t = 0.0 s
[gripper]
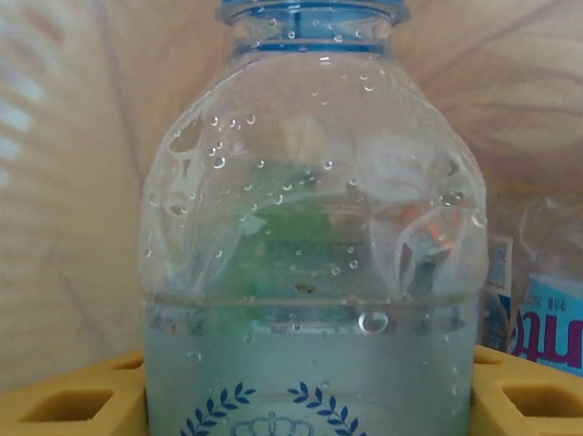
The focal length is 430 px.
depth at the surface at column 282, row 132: 6.2 cm.
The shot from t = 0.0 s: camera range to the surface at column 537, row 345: 16.7 cm.
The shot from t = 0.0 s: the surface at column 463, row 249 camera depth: 6.2 cm.
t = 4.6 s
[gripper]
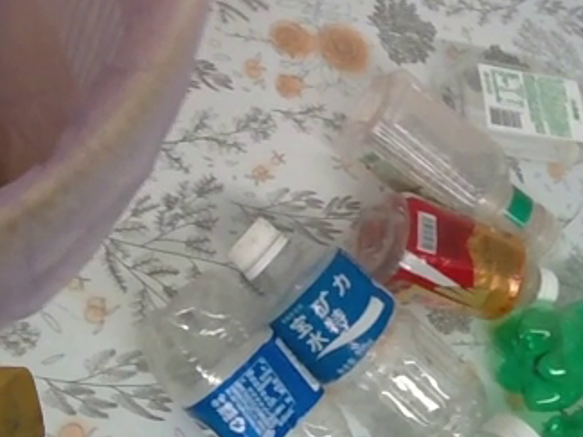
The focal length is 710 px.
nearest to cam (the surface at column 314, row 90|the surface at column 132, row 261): The surface at column 132, row 261.
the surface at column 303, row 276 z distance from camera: 38.2 cm.
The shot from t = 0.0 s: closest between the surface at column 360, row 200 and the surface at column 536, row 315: The surface at column 360, row 200.
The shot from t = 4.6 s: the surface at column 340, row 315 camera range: 37.5 cm.
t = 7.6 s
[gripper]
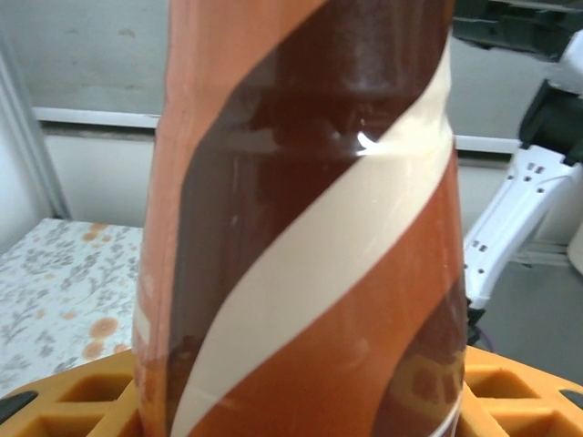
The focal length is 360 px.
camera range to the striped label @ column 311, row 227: 5.1 cm.
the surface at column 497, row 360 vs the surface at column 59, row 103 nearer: The surface at column 497, row 360.
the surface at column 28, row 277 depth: 63.2 cm.
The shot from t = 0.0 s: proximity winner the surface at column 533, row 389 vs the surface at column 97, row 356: The surface at column 533, row 389.
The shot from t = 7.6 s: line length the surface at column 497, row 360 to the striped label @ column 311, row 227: 5.3 cm.
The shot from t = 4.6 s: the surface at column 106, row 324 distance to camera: 39.2 cm.
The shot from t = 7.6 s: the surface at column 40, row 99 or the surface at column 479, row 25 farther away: The surface at column 40, row 99.
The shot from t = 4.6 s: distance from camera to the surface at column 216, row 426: 35.1 cm.
